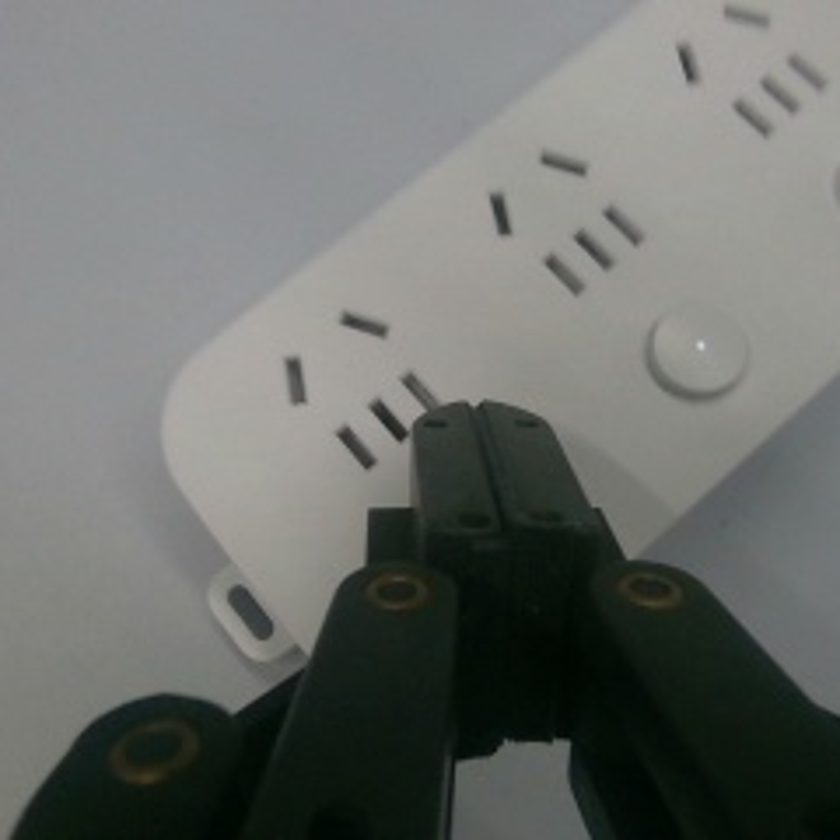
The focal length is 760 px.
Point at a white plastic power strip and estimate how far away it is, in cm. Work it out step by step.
Pixel: (677, 236)
Endpoints: (515, 106), (771, 431)
Size in pixels = √((771 - 515)² + (431 - 106)²) = 414 px
Physical size ≈ 6.5 cm
Depth = focal length · physical size / size in pixels = 760 · 6.5 / 414 = 11.9 cm
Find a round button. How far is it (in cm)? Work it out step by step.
Pixel: (698, 341)
Endpoints: (649, 351), (747, 351)
Size in pixels = 747 - 649 = 98 px
Physical size ≈ 1.4 cm
Depth = focal length · physical size / size in pixels = 760 · 1.4 / 98 = 10.9 cm
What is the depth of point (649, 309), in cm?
11.6
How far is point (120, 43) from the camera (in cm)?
16.9
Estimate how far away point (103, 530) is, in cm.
14.4
